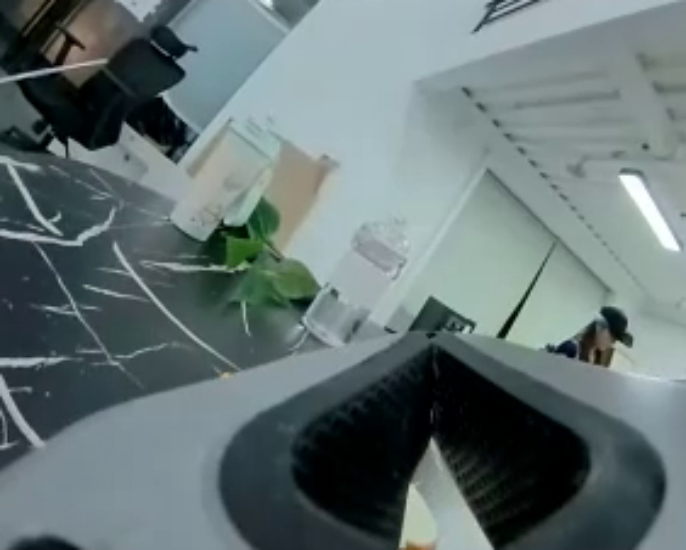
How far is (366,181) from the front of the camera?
3.361 metres

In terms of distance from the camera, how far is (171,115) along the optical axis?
269.8cm

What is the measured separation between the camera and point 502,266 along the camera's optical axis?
4.178 meters

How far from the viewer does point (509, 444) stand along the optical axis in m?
0.081

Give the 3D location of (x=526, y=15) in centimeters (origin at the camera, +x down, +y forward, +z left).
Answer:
(-179.6, 193.1, -126.6)

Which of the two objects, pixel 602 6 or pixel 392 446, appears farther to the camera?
pixel 602 6

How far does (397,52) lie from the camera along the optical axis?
3010 mm

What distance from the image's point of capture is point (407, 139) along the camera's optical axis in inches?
131.14

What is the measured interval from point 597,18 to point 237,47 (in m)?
3.004

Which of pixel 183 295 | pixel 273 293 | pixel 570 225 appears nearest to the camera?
pixel 183 295

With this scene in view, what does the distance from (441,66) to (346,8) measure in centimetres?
105.6

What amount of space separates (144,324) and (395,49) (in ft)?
11.480

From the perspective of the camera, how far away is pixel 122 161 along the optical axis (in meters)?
2.446

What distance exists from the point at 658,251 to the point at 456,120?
3003mm

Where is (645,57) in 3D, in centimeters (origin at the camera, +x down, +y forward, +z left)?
(-121.7, 145.4, -181.1)

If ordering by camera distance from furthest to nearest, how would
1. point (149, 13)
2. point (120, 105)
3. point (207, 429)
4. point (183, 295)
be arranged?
point (149, 13), point (120, 105), point (183, 295), point (207, 429)

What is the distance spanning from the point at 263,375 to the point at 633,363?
6.674 meters

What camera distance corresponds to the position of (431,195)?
3596mm

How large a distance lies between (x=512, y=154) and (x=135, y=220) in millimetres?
4085

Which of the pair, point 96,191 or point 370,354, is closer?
point 370,354

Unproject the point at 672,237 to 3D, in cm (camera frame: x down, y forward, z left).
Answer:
(-13.2, 240.3, -277.9)

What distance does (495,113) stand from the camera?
3299 millimetres

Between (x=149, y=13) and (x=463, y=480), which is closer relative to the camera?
(x=463, y=480)
